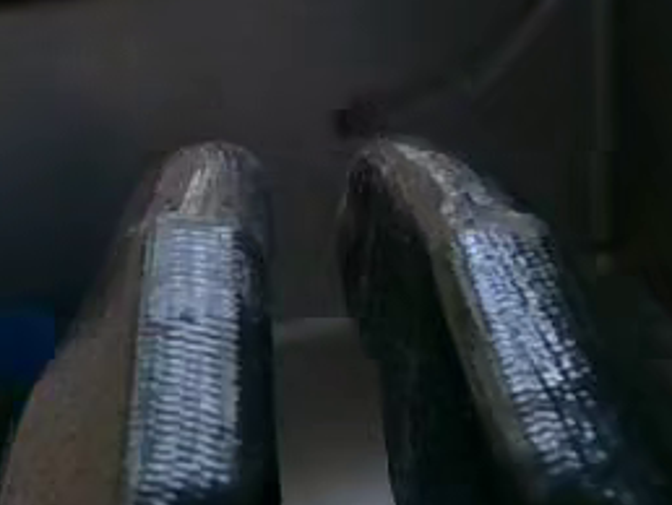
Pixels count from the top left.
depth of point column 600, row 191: 56 centimetres
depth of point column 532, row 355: 7 centimetres
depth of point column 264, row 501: 6 centimetres
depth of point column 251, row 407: 6 centimetres
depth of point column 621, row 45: 50 centimetres
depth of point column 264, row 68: 49 centimetres
